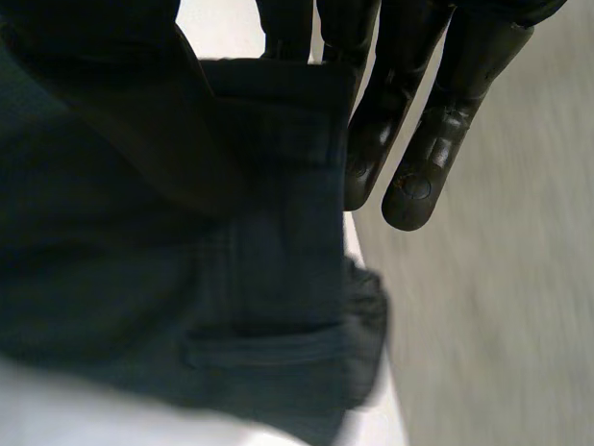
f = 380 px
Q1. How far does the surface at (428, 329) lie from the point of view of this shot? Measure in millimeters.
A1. That's 614 mm.

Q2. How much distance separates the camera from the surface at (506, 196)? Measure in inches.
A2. That's 22.3 in.

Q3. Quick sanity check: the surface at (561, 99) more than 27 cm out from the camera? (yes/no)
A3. yes

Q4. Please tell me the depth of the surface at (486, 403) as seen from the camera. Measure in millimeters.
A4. 567 mm.

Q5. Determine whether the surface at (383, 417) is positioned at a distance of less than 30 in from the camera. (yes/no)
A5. yes

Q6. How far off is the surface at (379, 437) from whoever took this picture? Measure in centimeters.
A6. Approximately 53.7 cm.

